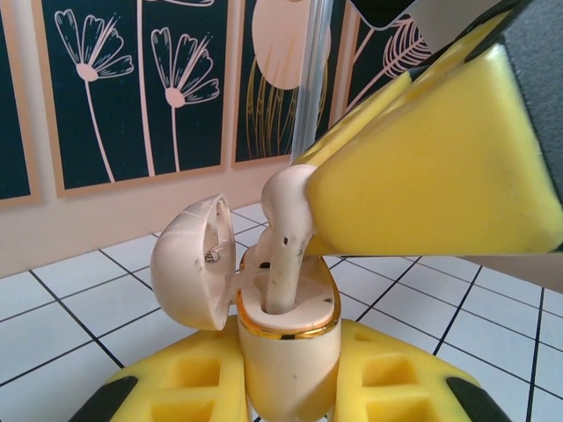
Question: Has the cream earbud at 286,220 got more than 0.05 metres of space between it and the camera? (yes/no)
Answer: Yes

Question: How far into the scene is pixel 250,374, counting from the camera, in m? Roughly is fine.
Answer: Its depth is about 0.07 metres.

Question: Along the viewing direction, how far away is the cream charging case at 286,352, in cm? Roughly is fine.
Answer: The camera is 6 centimetres from the cream charging case at 286,352.

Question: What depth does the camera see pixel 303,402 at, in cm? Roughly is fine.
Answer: I'd estimate 7 centimetres.

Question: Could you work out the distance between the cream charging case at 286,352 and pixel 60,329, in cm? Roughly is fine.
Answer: It comes to 43 centimetres.

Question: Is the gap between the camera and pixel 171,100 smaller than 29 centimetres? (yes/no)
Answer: No

